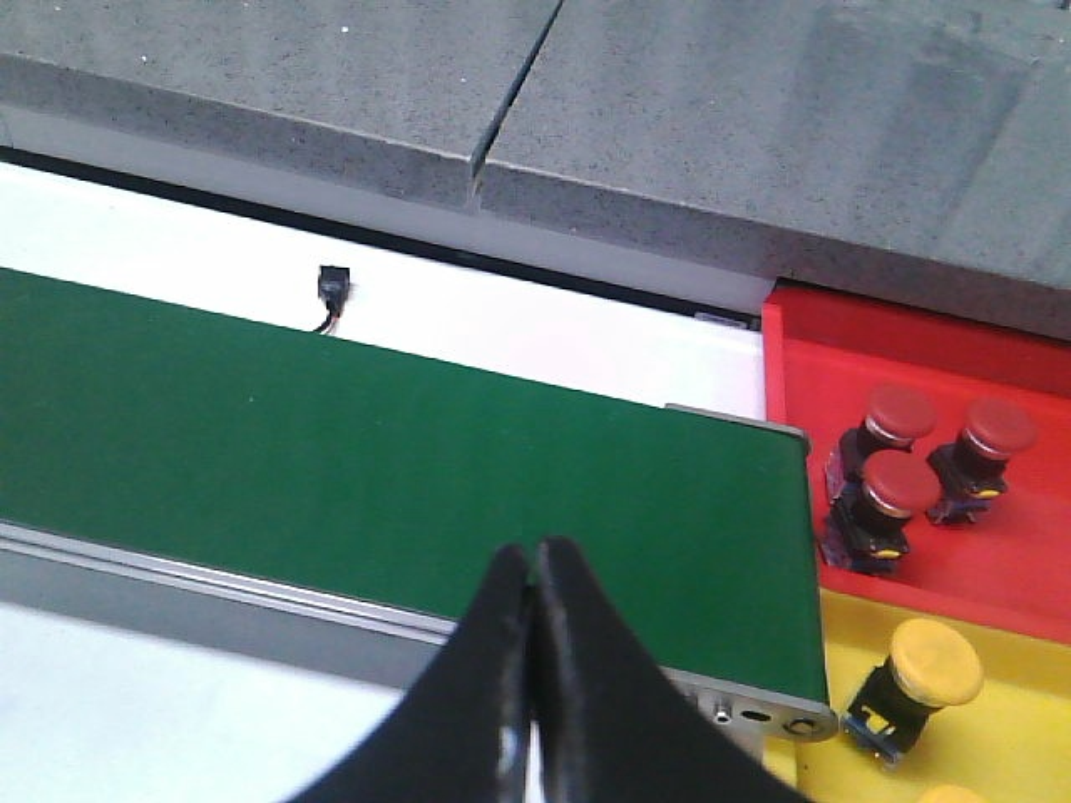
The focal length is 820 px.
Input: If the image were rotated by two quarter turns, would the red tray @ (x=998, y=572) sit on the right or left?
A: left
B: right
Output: A
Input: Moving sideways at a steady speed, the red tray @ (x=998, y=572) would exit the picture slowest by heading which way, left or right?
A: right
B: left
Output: B
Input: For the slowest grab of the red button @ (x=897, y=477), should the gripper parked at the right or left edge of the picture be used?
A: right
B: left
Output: B
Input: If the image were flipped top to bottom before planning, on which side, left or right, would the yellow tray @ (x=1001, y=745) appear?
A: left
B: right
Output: B
